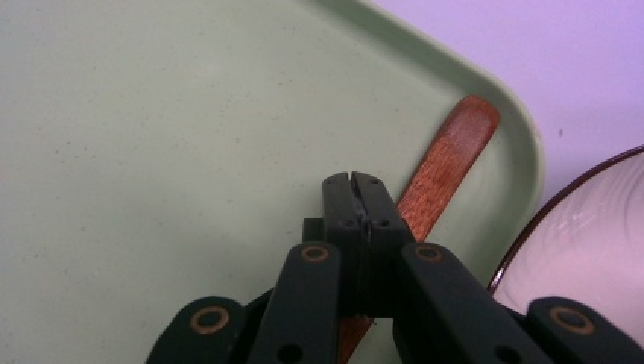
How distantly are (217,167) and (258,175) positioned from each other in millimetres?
15

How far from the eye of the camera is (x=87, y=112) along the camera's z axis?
4.74 inches

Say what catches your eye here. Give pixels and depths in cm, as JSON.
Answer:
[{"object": "wooden spoon", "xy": [447, 163], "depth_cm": 11.3}]

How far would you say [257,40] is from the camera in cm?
12.8

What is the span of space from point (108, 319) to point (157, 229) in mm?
31

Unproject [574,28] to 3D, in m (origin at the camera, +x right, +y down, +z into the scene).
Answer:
(0.105, -0.064, 0.136)

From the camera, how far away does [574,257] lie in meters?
0.10

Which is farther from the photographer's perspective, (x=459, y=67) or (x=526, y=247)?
(x=459, y=67)

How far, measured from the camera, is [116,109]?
12.1 centimetres

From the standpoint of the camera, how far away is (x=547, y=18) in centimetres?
13.6

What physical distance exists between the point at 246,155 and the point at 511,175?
0.306 feet

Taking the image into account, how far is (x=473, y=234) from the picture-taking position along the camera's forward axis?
0.364ft

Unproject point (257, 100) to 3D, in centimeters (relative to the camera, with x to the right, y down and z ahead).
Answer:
(-2.4, -3.0, 12.3)

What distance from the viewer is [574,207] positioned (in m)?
0.09

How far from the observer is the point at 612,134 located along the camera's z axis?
4.95 inches

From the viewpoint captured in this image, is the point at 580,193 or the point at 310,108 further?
the point at 310,108

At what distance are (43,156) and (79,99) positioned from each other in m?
0.02
